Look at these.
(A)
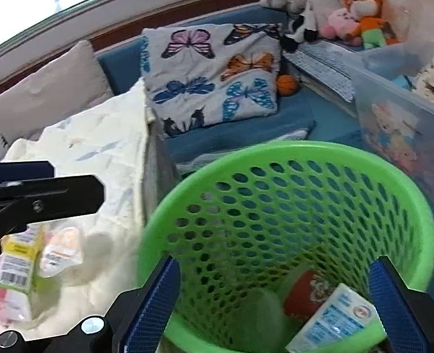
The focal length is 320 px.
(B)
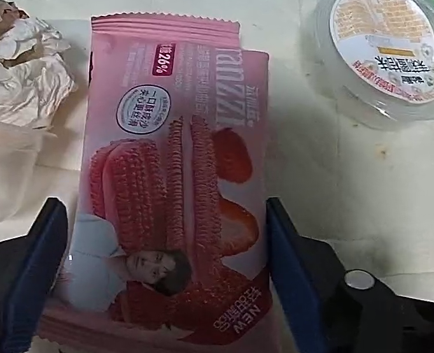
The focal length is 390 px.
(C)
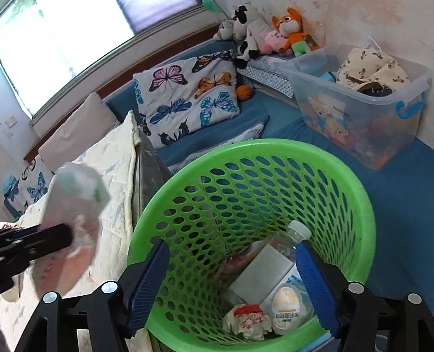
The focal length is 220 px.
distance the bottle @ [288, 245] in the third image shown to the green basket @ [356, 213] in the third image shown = 16.4 centimetres
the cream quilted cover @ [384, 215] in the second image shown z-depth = 14.2 centimetres
